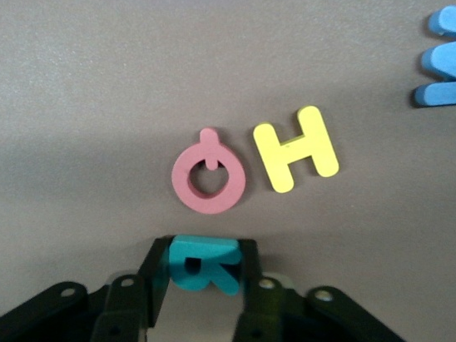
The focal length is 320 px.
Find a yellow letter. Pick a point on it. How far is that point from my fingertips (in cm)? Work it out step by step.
Where the fingertips would meet: pixel (204, 267), depth ~ 16.4 cm
Yellow letter: pixel (314, 144), depth ~ 13.2 cm
Forward = object depth - fingertip depth = 13.2 - 16.4 = -3.2 cm
Right of the fingertips ~ 4.7 cm
Down from the fingertips ~ -6.3 cm
Total distance = sqrt(forward**2 + right**2 + down**2) = sqrt((-3.2)**2 + 4.7**2 + (-6.3)**2) = 8.5 cm
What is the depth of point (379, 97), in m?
0.136
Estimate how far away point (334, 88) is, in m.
0.136
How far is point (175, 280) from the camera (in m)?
0.150
